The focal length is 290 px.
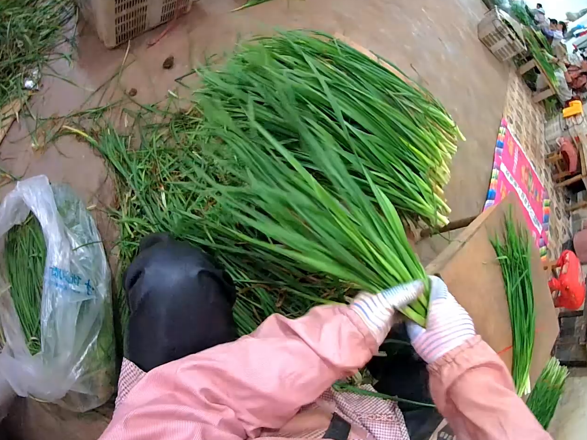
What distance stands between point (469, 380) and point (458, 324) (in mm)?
78

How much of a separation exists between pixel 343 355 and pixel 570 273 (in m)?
1.546

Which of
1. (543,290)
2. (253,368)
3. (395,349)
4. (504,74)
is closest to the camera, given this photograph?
(253,368)

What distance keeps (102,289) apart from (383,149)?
67.6 centimetres

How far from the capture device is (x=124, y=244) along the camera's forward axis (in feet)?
2.137

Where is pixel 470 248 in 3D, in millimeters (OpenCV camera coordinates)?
(383, 64, 543)

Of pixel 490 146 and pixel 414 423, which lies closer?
pixel 414 423

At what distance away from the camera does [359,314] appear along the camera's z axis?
315 millimetres

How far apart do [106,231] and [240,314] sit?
46.8cm

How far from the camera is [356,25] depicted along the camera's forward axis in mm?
1201

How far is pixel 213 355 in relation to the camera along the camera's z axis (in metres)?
0.268

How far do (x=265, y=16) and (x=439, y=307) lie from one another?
1.233 meters

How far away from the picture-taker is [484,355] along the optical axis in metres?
0.264

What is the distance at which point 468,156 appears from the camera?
1.280m

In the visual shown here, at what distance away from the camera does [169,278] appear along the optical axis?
11.25 inches

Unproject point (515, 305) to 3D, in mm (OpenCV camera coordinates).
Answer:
(559, 227, 552)

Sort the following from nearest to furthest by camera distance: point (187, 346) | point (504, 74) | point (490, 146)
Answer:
1. point (187, 346)
2. point (490, 146)
3. point (504, 74)

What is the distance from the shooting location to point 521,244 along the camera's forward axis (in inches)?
24.35

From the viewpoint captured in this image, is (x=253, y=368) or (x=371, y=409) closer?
(x=253, y=368)

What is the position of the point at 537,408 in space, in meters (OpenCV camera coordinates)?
(1.352, 1.141, 0.928)

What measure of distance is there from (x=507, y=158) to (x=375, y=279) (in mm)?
1743

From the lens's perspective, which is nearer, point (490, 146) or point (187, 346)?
point (187, 346)

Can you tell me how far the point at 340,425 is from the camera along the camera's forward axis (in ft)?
1.068
